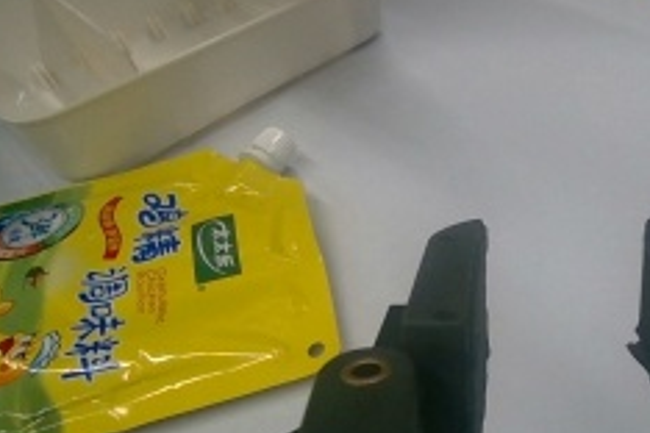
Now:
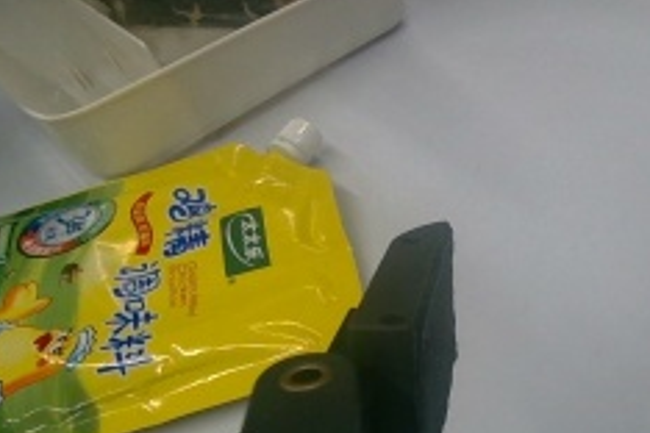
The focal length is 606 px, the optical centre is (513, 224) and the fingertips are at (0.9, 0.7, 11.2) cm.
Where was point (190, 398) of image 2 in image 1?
[157, 404]
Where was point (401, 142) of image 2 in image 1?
[374, 154]
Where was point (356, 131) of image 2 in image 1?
[327, 142]
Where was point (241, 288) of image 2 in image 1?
[211, 296]
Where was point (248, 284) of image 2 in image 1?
[218, 292]
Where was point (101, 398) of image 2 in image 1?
[65, 403]
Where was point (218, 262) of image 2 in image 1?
[188, 269]
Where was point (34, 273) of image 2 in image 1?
out of view
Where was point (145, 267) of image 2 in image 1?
[113, 273]
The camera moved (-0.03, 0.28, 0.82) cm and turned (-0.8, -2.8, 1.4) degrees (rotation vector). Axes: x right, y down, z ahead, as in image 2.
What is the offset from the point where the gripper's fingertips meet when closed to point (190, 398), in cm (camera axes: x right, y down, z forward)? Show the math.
Same point in image 1: (157, 404)
Lens distortion: small
With the camera's turn undone = (157, 404) rotated by (0.8, 2.8, -1.4) degrees = (201, 398)
Shift in x = 201 - 190 = 11 px
Pixels from centre = 201 - 513 = -312 px
Depth = (focal length × move right - pixels from centre × move ahead) / shift = (606 × (-0.03) - (-312) × 0.82) / 11 = (-18.18 - (-255.84)) / 11 = 237.66 / 11 = 21.6 cm
Right of the camera = (x - centre x) × depth / focal length = (190 - 513) × 21.6 / 606 = -11.5 cm
Down from the camera = (y - centre y) × depth / focal length = (398 - 224) × 21.6 / 606 = 6.2 cm
From the fingertips = (right, down, depth) - fingertips = (-11.5, 6.2, 21.6) - (0.9, 0.7, 11.2) = (-12.4, 5.5, 10.4) cm
Is that point where the fingertips would close? no
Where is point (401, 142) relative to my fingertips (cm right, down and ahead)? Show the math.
Same point in image 1: (374, 154)
Lens distortion: small
With the camera's turn undone = (374, 154) rotated by (0.8, 2.8, -1.4) degrees = (403, 149)
Shift in y = 149 - 142 = 7 px, too small to triangulate
Depth by eye ≈ 32.2 cm
Right of the camera = (x - centre x) × depth / focal length = (401 - 513) × 32.2 / 606 = -6.0 cm
Down from the camera = (y - centre y) × depth / focal length = (142 - 224) × 32.2 / 606 = -4.4 cm
From the fingertips = (right, down, depth) - fingertips = (-6.0, -4.4, 32.2) - (0.9, 0.7, 11.2) = (-6.9, -5.1, 21.0) cm
Is that point where the fingertips would close? no
